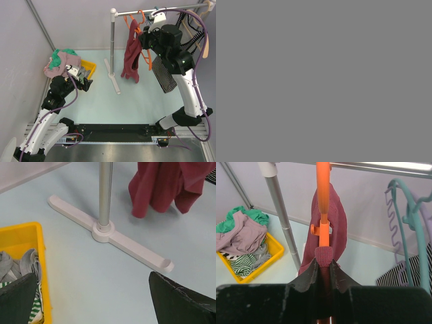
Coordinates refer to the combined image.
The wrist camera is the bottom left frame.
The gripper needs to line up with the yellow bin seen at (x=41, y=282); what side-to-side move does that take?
Looks like 10.1cm left.
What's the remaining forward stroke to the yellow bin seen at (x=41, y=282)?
11.5cm ahead.
